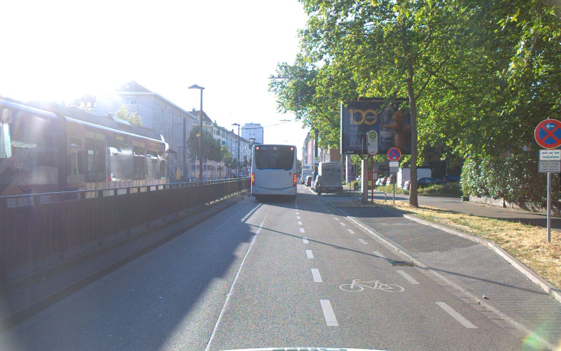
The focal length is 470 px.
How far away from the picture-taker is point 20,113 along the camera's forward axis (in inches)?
407

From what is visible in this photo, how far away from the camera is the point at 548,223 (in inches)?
631

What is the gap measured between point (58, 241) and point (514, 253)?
302 inches

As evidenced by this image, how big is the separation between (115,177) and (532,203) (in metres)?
17.4

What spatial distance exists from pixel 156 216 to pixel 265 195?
14339 mm

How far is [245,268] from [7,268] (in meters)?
3.48

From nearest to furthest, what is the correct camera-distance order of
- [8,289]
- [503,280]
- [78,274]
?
[8,289], [78,274], [503,280]

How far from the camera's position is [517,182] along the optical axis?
2094 centimetres

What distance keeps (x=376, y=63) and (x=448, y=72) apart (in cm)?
1161

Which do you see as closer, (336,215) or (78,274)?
(78,274)

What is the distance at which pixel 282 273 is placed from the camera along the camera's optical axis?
7398 mm

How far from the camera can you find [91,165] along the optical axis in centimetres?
1408

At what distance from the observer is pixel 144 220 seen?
10687mm

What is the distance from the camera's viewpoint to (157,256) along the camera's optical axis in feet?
28.2

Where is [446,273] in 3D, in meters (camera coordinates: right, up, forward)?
(2.55, -1.52, 7.43)

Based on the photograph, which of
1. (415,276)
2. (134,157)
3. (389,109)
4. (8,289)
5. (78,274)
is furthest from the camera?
(389,109)

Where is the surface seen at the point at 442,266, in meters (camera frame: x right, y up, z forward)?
(2.68, -1.52, 8.06)

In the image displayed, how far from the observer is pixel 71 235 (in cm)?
711

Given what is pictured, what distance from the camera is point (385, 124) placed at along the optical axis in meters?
24.8

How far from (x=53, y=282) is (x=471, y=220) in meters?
12.3

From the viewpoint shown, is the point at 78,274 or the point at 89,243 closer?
the point at 78,274

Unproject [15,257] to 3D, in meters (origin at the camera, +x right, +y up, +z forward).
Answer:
(-3.23, -0.96, 5.63)

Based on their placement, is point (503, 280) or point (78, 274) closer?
point (78, 274)
